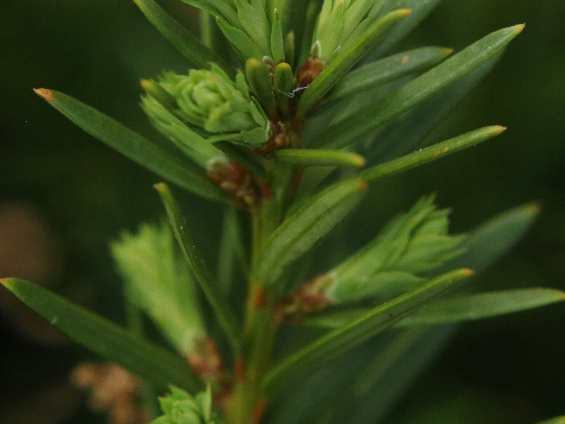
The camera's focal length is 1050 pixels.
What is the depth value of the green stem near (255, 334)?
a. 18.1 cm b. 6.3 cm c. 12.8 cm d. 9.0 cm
d
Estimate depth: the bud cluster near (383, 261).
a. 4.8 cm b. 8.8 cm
b
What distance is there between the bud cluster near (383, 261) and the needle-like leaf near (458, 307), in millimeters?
7 mm
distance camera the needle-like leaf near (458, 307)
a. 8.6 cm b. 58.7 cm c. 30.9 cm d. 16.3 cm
a
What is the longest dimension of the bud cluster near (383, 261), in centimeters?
1.6 cm
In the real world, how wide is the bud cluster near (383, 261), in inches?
0.2 in
